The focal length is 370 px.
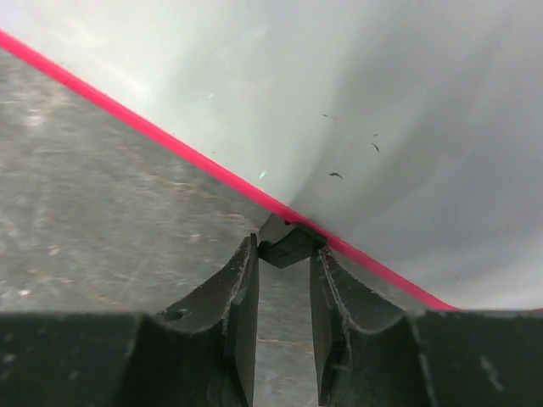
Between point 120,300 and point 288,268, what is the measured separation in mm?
75

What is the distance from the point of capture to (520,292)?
0.585 feet

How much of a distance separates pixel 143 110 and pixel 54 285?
0.276 feet

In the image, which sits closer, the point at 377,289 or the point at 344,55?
the point at 344,55

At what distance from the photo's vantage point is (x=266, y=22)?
131mm

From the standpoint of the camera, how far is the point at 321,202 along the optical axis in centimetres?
15.9

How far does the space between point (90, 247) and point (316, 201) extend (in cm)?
9.6

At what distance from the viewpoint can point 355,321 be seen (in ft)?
0.213

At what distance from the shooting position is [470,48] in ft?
0.443

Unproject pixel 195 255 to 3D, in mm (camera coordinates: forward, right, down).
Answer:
(160, -33, 23)

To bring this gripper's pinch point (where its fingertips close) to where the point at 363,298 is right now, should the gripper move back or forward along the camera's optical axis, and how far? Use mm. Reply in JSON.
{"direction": "back", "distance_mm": 66}

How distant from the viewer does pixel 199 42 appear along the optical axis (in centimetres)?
13.2

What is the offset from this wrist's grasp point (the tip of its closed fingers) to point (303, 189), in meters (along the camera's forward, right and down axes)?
(0.007, 0.008, -0.023)

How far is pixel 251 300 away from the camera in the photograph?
11.6 cm

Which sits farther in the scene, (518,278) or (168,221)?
(518,278)

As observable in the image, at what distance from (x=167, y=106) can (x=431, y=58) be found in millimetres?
103

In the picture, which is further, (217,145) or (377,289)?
(377,289)

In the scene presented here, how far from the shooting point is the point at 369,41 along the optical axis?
0.451ft

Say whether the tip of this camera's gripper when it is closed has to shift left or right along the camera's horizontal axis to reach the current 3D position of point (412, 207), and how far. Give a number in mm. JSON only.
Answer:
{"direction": "right", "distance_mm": 57}

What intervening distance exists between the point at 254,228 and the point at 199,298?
0.075 m

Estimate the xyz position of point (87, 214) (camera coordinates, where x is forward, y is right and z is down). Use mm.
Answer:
(152, -74, 5)

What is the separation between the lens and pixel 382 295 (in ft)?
0.583

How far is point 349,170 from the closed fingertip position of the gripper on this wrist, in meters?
0.042

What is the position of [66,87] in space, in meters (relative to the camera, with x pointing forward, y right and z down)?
(0.138, -0.075, -0.043)
